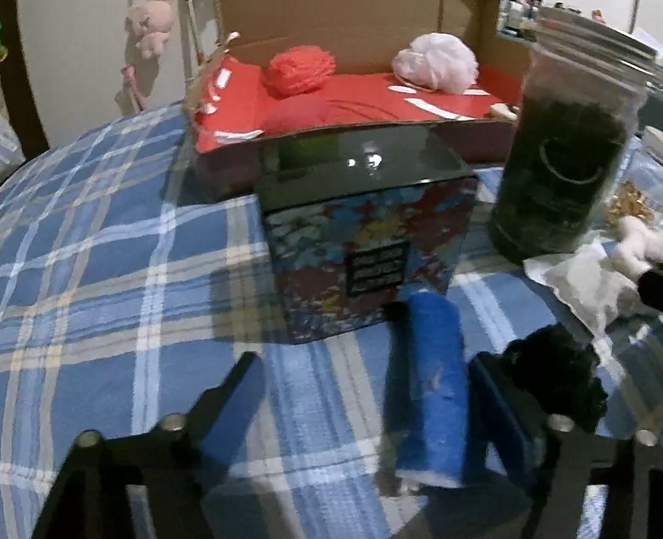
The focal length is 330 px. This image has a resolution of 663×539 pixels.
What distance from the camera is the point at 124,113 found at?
3.499 ft

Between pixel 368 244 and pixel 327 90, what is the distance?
29.8 cm

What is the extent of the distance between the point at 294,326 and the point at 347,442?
1.81 inches

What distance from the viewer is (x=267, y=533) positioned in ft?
0.260

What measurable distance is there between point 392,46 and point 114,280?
0.412 meters

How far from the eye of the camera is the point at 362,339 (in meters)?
0.130

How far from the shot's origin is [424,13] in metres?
0.326

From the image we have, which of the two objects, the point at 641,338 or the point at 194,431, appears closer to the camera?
the point at 194,431

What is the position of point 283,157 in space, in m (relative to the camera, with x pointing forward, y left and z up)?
(0.101, 0.016, 0.036)

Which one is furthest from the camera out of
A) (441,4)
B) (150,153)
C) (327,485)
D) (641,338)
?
(441,4)

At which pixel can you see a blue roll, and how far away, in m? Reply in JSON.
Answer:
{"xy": [427, 391], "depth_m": 0.094}

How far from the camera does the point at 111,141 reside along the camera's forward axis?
0.304m

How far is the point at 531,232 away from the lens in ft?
0.449

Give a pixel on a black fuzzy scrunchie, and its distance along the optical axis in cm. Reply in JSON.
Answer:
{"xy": [556, 375], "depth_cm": 8.3}

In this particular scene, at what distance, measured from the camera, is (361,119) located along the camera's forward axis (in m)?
0.263

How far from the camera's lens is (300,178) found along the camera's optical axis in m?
0.092

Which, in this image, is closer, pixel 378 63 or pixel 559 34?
pixel 559 34

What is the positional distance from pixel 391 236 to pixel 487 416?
0.212ft

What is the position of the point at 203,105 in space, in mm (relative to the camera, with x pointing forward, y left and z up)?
(164, 76, 93)
